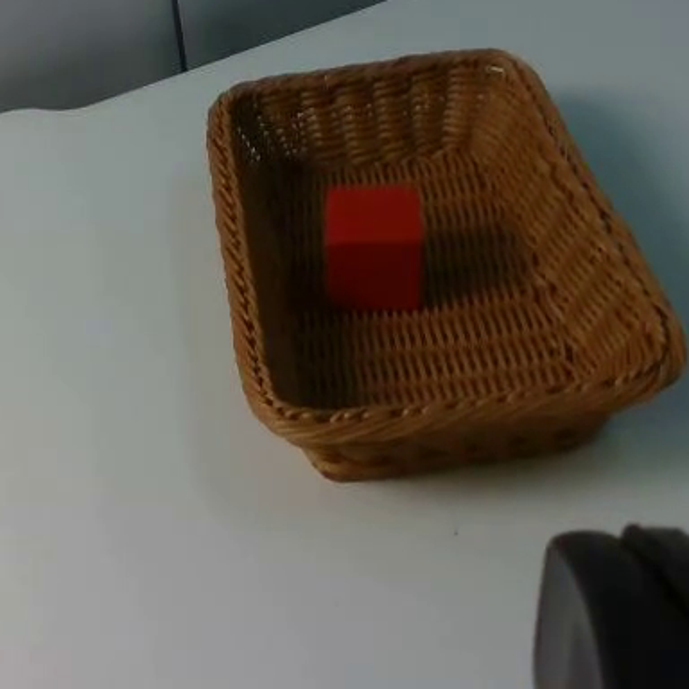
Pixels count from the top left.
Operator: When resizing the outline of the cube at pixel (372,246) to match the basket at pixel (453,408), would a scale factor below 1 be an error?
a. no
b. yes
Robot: b
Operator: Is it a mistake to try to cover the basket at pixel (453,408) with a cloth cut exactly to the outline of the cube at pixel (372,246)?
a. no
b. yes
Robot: b
